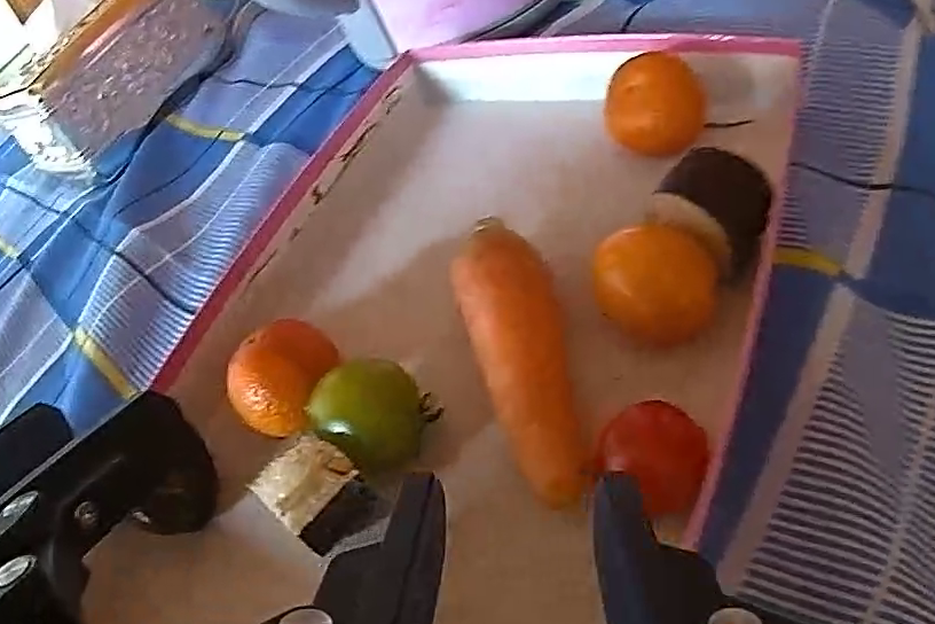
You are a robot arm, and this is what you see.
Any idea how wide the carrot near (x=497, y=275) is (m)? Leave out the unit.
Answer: 0.025
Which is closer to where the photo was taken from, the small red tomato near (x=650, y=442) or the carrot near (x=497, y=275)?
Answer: small red tomato
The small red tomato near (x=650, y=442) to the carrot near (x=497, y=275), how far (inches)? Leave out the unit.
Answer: 2.9
